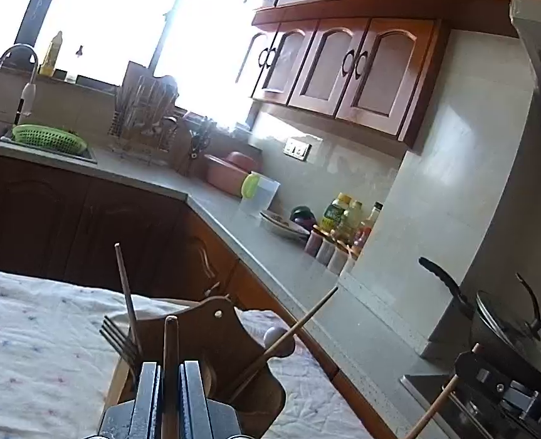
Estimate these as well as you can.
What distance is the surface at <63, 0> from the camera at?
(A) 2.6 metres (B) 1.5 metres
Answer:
(B)
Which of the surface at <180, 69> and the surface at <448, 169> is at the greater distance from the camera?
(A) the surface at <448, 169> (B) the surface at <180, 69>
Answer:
(B)
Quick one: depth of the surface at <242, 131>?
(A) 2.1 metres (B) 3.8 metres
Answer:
(A)
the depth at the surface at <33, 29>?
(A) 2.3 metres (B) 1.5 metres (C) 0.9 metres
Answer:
(B)
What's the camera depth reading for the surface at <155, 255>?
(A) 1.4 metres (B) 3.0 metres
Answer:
(A)
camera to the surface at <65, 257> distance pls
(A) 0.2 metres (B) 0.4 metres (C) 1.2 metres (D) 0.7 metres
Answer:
(C)
